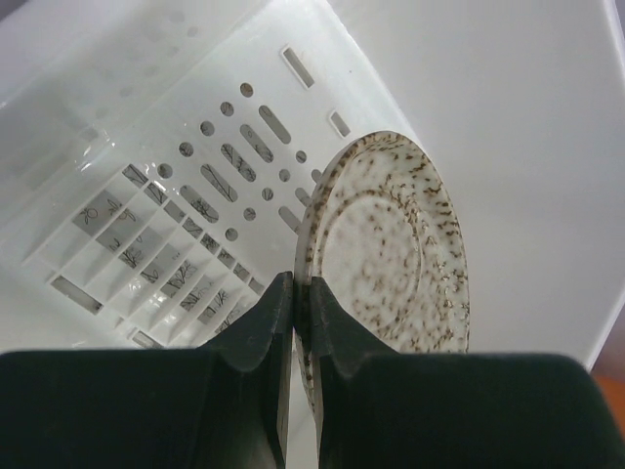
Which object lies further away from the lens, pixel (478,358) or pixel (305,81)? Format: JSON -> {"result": "pixel (305,81)"}
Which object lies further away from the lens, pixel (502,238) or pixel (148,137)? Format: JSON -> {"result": "pixel (502,238)"}
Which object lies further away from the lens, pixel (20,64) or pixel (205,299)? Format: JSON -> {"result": "pixel (205,299)"}
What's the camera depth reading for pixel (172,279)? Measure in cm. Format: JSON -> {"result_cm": 23.1}
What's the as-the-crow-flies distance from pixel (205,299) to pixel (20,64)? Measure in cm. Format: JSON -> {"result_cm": 15.5}
